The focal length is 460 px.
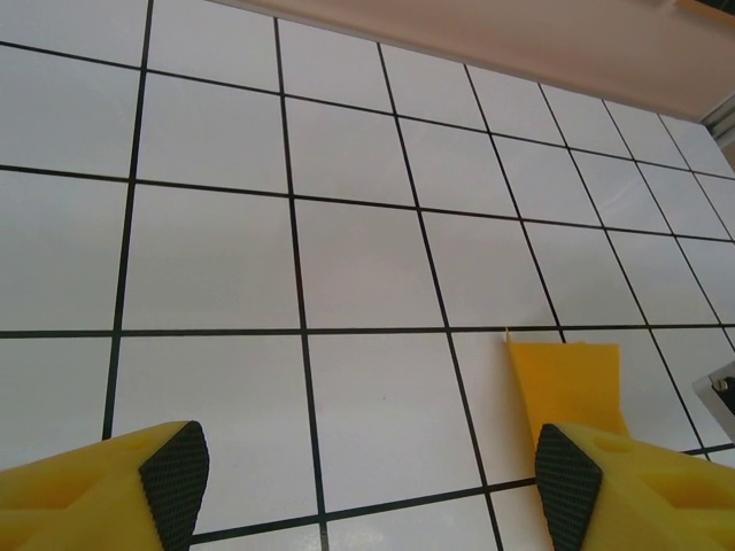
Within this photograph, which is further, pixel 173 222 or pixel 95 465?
pixel 173 222

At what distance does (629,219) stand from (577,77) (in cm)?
20.9

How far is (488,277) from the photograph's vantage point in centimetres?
34.5

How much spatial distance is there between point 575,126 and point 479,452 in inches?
15.35

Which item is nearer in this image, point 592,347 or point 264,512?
point 264,512

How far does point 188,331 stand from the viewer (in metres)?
0.247

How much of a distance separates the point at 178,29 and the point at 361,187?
0.192 meters

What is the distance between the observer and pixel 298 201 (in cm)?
31.5

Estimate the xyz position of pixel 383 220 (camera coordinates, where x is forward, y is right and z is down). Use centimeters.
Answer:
(33.4, 1.3, -4.2)

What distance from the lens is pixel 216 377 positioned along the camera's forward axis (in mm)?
241

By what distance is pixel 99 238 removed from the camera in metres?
0.254

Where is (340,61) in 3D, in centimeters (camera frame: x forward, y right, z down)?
(40.5, -2.2, -19.4)

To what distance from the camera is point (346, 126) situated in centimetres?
36.7

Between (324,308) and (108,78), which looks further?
(108,78)

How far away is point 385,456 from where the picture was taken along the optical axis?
0.253 meters

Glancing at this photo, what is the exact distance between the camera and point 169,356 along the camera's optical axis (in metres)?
0.237

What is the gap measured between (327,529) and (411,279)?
6.44 inches
